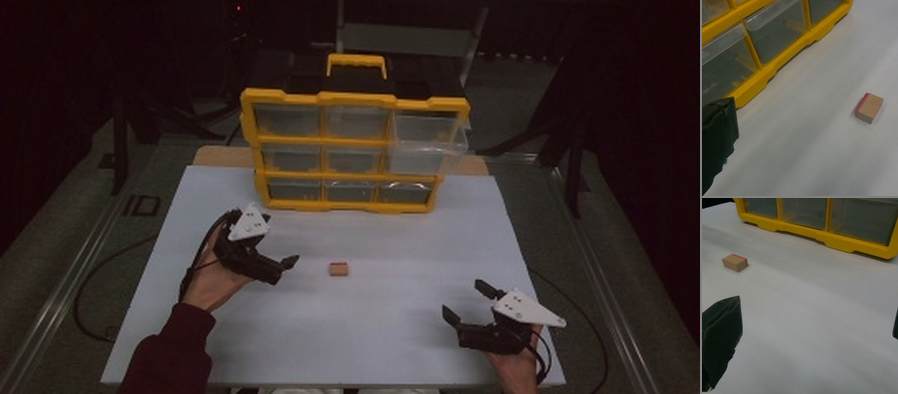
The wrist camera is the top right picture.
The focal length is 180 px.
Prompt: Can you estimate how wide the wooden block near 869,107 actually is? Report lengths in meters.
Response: 0.026 m

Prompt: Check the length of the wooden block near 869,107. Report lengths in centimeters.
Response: 3.7 cm

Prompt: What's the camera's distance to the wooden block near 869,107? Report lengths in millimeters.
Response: 228 mm

